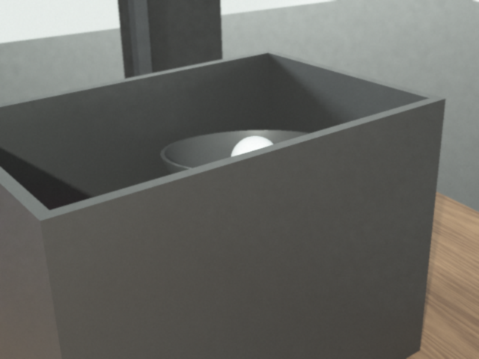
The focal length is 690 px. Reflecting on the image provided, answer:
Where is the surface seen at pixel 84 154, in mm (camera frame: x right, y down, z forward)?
(-124, -20, 546)

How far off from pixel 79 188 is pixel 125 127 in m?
0.062

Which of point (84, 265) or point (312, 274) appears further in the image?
point (312, 274)

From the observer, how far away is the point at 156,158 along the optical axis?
58.9 cm

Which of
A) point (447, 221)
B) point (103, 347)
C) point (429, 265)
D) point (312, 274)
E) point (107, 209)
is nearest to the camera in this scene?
point (107, 209)

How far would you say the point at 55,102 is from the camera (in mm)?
518

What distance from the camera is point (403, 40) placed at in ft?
14.473

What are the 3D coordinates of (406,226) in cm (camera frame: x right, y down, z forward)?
(12.3, 3.5, 50.8)

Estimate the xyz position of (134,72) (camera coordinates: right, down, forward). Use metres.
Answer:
(-0.404, -0.412, 2.636)

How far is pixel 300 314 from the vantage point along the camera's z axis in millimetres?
466

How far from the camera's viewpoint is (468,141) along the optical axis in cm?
274.4

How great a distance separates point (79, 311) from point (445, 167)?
2.317m

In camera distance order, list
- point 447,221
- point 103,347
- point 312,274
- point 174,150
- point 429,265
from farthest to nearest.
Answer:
point 447,221 → point 429,265 → point 174,150 → point 312,274 → point 103,347

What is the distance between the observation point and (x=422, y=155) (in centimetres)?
49.2

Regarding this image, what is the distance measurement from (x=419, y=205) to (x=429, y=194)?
1.3 cm

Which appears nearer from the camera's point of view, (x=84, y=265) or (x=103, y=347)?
(x=84, y=265)

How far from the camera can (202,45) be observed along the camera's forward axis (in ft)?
9.136

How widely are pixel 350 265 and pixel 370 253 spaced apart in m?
0.019

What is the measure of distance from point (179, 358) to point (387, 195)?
184 millimetres

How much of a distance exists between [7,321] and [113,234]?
0.454ft

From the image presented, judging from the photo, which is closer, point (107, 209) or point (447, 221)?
point (107, 209)

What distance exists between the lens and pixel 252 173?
0.399 meters

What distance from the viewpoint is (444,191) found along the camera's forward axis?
91.37 inches
